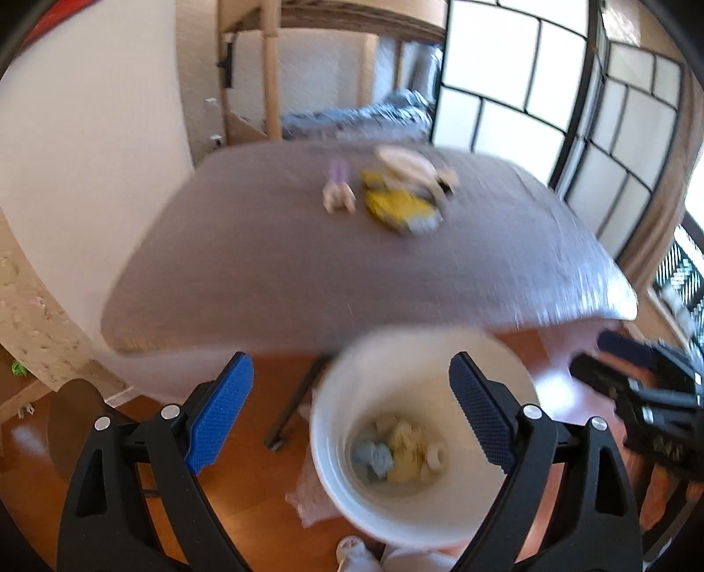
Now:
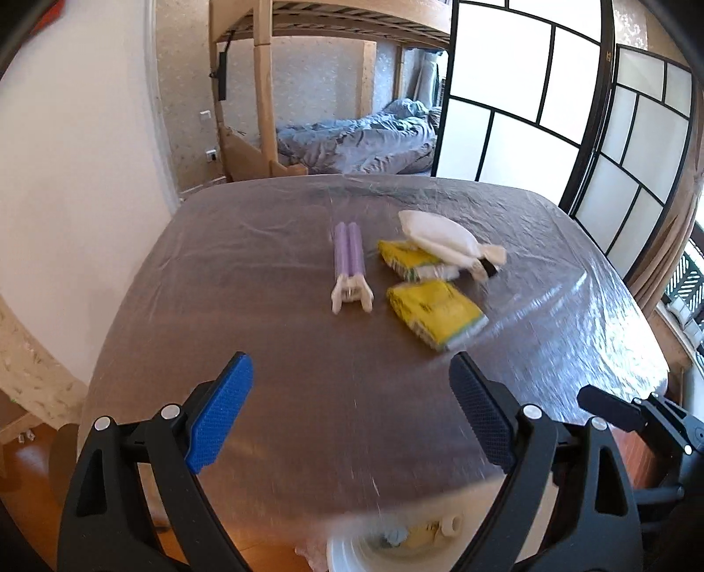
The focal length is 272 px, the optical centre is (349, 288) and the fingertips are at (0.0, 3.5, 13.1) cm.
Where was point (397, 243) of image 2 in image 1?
[374, 169]
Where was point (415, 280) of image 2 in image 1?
[385, 191]
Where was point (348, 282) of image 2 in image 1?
[336, 188]
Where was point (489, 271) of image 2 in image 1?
[445, 189]
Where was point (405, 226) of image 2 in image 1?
[379, 155]
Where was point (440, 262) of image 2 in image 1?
[405, 179]
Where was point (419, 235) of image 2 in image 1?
[387, 157]
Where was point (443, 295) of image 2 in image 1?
[406, 198]
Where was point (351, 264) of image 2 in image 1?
[339, 179]
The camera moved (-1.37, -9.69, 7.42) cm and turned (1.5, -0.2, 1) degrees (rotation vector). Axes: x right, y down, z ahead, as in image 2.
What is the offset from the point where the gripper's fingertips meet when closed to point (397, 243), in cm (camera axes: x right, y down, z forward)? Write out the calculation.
Match in image 1: (374, 169)
Lens distortion: too large to triangulate
Depth ≈ 25.2 cm
Right of the camera ≈ 4.6 cm
Down from the camera ≈ -4.2 cm
From the fingertips = (right, down, depth) - fingertips = (4.6, -4.2, 25.2) - (0.0, 3.5, 13.1) = (4.6, -7.7, 12.1) cm
Between the fingers? no
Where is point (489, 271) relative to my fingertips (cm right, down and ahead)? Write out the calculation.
Match in image 1: (445, 189)
Lens distortion: too large to triangulate
Depth ≈ 22.7 cm
Right of the camera ≈ 13.0 cm
Down from the camera ≈ -1.6 cm
From the fingertips = (right, down, depth) - fingertips = (13.0, -1.6, 22.7) - (0.0, 3.5, 13.1) = (13.0, -5.1, 9.6) cm
Between the fingers? no
